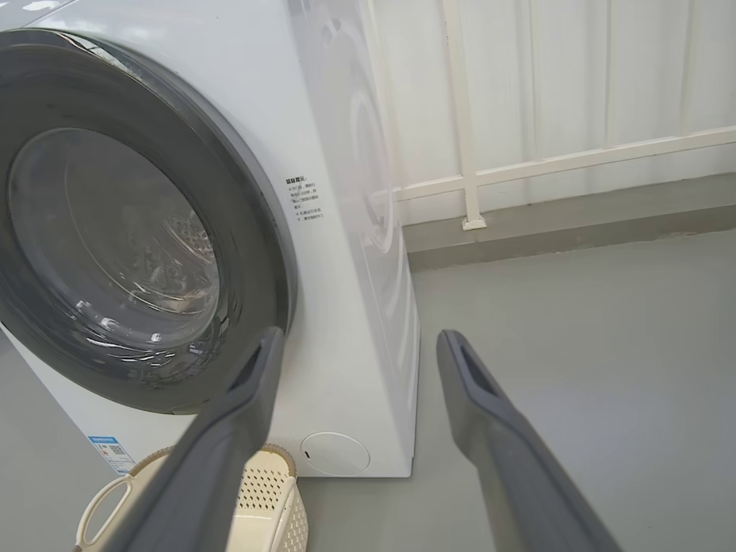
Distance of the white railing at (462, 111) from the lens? about 103.3 centimetres
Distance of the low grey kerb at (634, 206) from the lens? about 110.1 centimetres
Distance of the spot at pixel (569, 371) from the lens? about 71.4 centimetres
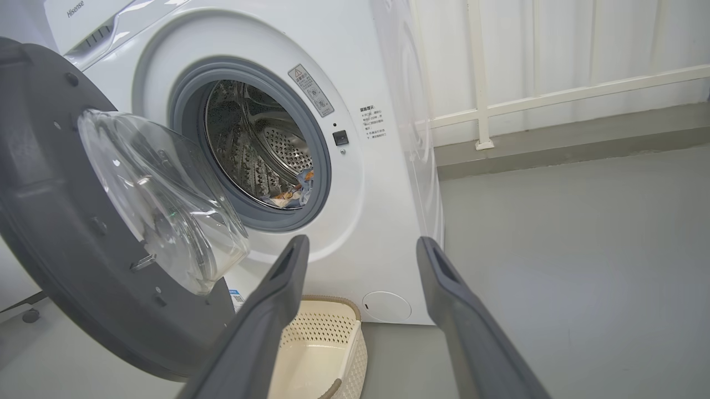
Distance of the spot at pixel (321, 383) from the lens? about 54.3 centimetres
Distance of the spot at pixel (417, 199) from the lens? about 44.2 centimetres
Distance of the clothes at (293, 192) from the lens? about 64.4 centimetres
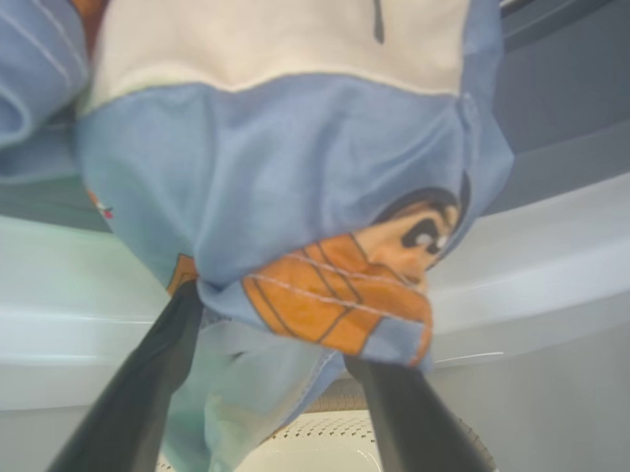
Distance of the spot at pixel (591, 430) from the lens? about 36.9 centimetres
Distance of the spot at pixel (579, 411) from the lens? about 37.8 centimetres
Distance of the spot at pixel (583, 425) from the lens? about 37.0 centimetres
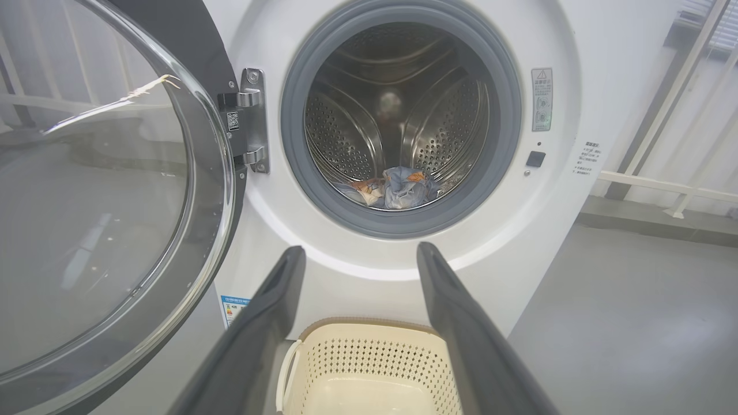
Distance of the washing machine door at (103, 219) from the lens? about 20.4 centimetres
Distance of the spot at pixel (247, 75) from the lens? about 33.0 centimetres
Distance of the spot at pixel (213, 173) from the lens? about 24.3 centimetres
